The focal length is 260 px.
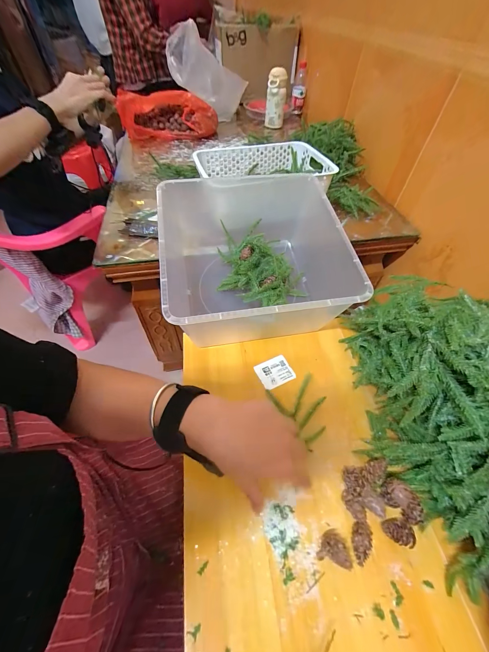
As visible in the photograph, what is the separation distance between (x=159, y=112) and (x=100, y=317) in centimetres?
93.3

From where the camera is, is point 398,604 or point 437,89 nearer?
point 398,604

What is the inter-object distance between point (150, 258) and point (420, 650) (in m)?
0.69

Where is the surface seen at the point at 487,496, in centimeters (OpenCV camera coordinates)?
(26.1, 18.4, 28.1)

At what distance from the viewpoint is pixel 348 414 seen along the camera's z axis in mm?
400

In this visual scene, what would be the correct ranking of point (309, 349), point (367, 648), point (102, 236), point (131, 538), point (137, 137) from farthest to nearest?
point (137, 137) > point (102, 236) > point (309, 349) > point (131, 538) > point (367, 648)

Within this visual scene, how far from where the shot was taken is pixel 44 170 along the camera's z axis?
0.73 metres

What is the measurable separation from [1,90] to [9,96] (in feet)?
0.05

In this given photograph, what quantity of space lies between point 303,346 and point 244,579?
0.33 metres

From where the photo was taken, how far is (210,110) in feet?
3.60

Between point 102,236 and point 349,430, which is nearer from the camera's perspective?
point 349,430

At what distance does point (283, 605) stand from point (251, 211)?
669 mm

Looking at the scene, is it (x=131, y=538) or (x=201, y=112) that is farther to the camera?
(x=201, y=112)

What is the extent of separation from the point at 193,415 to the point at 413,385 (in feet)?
0.91

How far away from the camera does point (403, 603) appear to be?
28.1 cm

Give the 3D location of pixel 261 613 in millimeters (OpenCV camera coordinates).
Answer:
(18, 300, 273)

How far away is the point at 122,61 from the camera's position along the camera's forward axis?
1.73 metres

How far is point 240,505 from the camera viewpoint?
1.063ft

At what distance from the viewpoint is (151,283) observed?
743 millimetres

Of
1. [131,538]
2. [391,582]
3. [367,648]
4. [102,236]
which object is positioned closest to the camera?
[367,648]

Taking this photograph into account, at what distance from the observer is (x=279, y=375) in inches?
17.35

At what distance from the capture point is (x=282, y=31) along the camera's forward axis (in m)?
1.39

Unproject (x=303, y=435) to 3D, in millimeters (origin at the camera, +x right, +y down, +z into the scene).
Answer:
(83, 155, 369)
